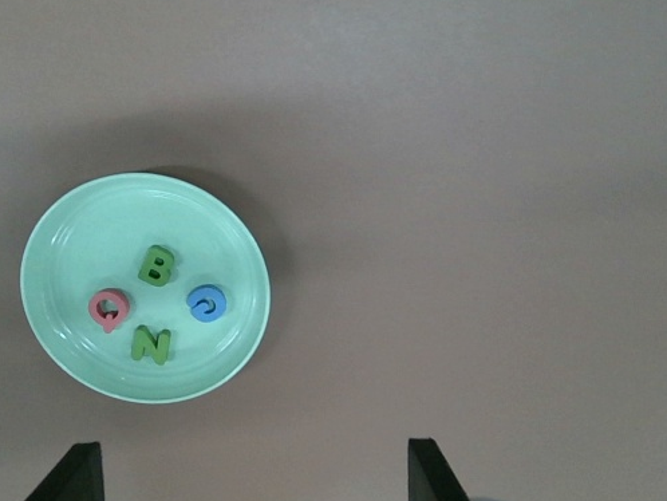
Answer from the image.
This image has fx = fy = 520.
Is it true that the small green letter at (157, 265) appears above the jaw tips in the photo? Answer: Yes.
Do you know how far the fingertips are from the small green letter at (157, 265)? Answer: It's 282mm.
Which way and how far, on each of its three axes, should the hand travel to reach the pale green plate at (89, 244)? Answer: I'd say 150mm to the left, 43mm up and 267mm forward.
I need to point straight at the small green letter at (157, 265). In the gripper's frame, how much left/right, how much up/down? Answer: The sideways and vertical offset from the gripper's axis to the small green letter at (157, 265) is 94mm to the left and 25mm up.
